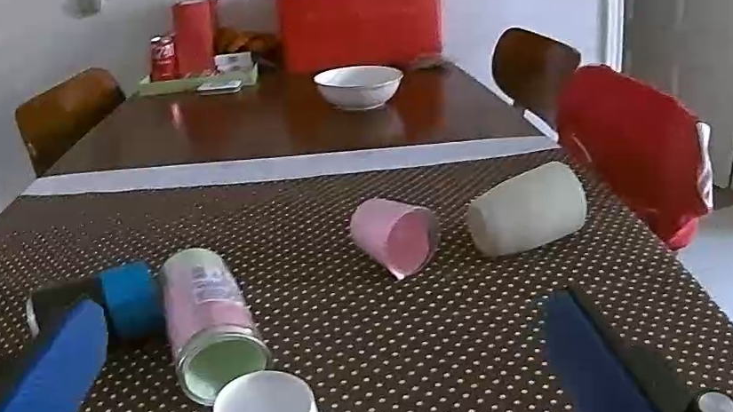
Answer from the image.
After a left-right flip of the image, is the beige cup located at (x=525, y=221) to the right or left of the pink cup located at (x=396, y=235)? left
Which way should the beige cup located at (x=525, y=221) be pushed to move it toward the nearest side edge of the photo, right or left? right
